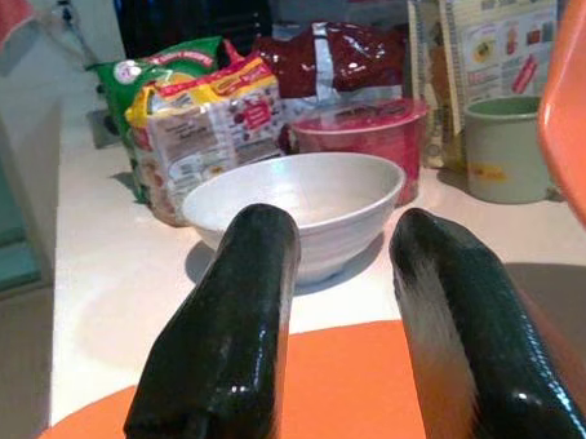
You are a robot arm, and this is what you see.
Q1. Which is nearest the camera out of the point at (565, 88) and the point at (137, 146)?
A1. The point at (565, 88)

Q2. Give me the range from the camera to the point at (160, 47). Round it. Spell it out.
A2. Twenty-four inches

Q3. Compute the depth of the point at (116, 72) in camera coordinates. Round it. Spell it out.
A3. Twenty-one inches

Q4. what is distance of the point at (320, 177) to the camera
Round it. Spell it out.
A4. Seventeen inches

